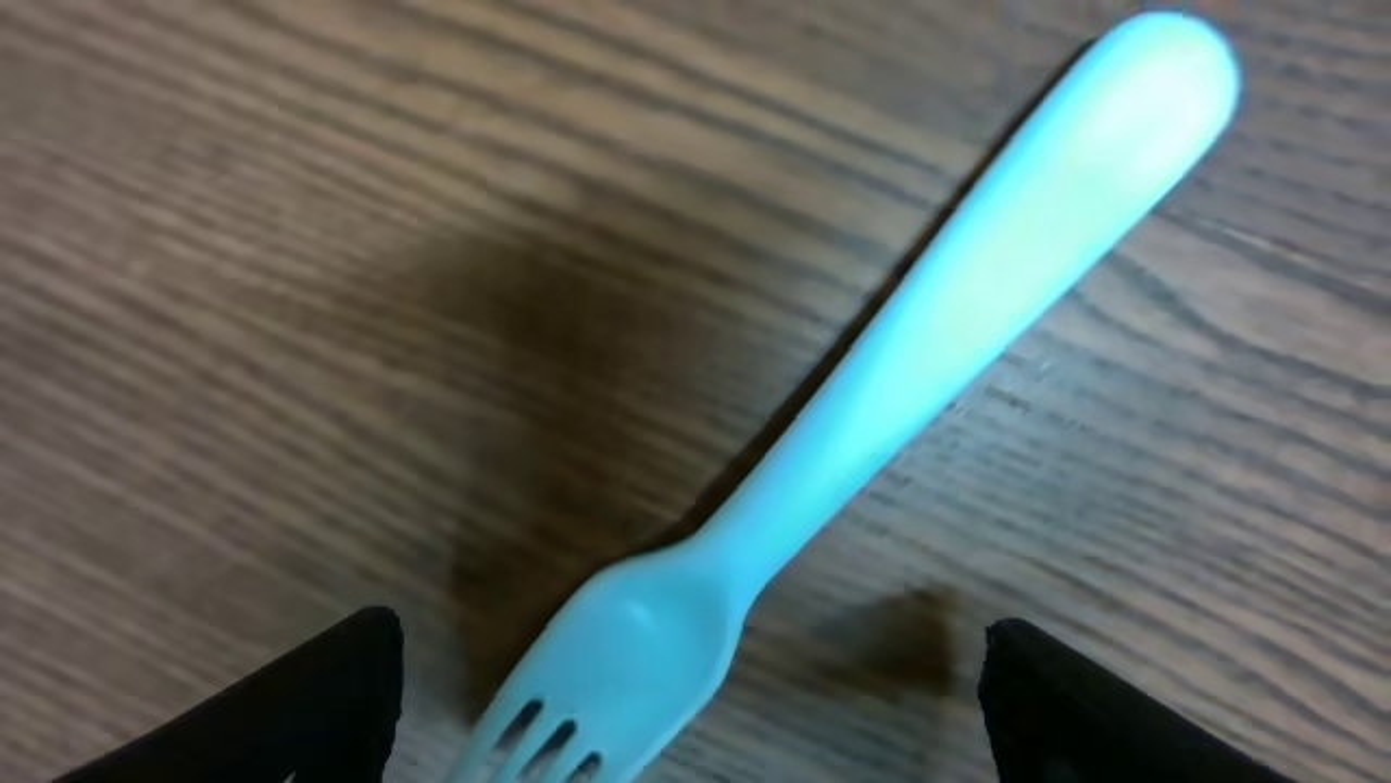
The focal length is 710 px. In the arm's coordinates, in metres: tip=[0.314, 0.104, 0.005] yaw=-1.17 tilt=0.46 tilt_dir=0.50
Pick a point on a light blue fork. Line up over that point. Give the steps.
Light blue fork: pixel (620, 670)
Spot straight below the gripper: (693, 628)
Gap right in the picture ≈ -0.011 m
Gap up in the picture ≈ -0.007 m
Picture right, in the arm's axes = (cos(yaw), sin(yaw)) = (cos(-1.17), sin(-1.17)) = (0.390, -0.921)
Picture up, in the arm's axes = (-sin(yaw), cos(yaw)) = (0.921, 0.390)
Move = gap right × picture right + gap up × picture up = -0.011 × (0.390, -0.921) + (-0.007) × (0.921, 0.390) = (-0.011, 0.007) m
Target = tip + move = (0.314, 0.104) + (-0.011, 0.007) = (0.303, 0.111) m
Length of the move = √((-0.011)² + 0.007²) = 0.013 m
Lined up before the move (within 0.02 m)? 0.013 < 0.02, so yes
